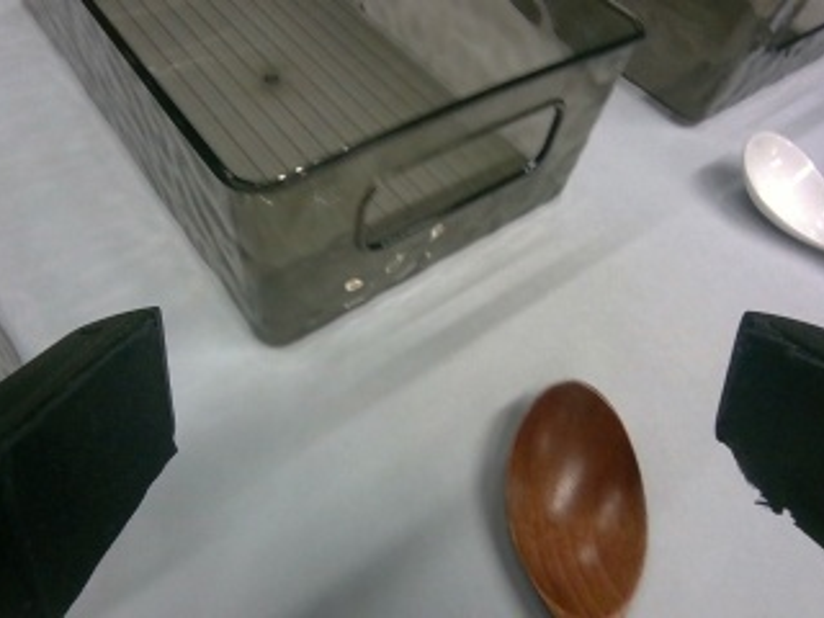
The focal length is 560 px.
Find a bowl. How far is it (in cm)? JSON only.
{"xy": [578, 498], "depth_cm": 16.2}
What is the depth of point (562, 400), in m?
0.172
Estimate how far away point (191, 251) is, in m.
0.212
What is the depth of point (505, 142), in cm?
26.3
